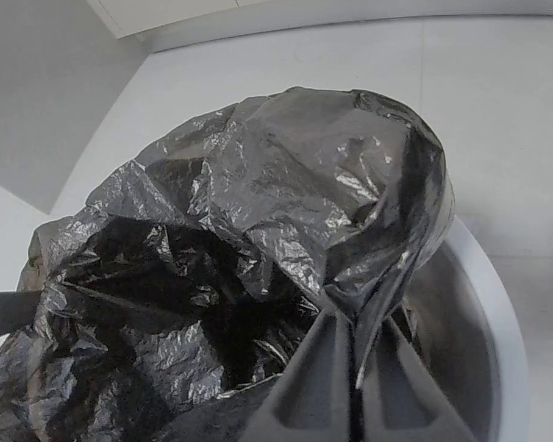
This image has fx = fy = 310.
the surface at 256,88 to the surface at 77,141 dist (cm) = 48.5
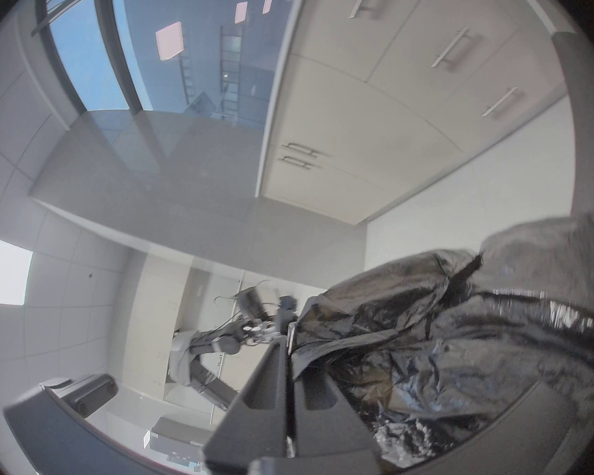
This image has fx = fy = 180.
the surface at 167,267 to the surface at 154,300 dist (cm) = 50.1
